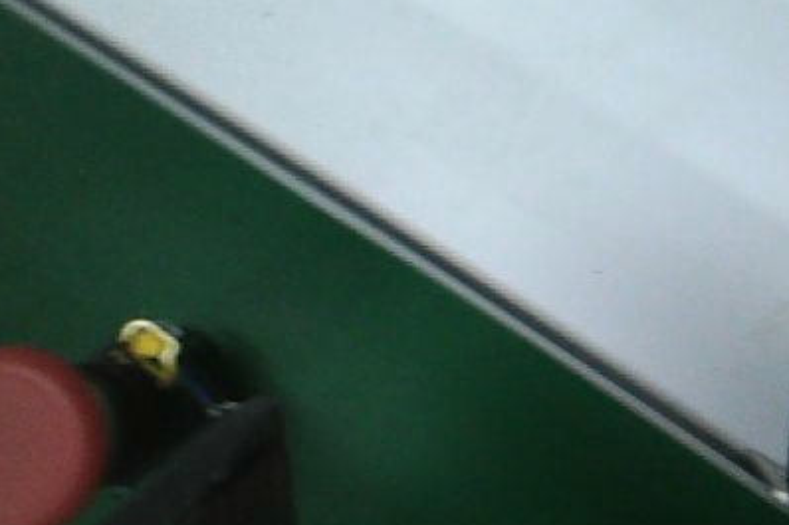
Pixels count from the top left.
[INFO] the red button at (x=12, y=434) lateral offset from jaws (mm): left: 104
[INFO] the red button at (x=12, y=434) observed depth (mm): 191
